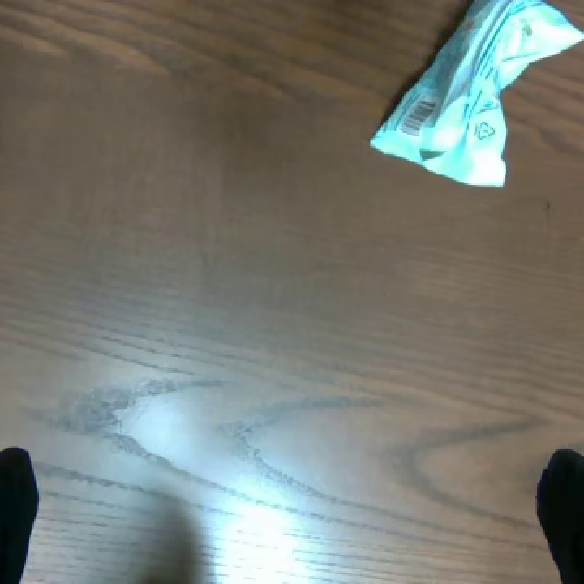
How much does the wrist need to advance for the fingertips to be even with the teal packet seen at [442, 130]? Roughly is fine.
0.23 m ahead.
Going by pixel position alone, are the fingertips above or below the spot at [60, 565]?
In the picture, the fingertips are above the spot at [60, 565].
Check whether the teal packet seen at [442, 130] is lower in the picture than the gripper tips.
No.
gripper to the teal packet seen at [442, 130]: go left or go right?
Should be right.
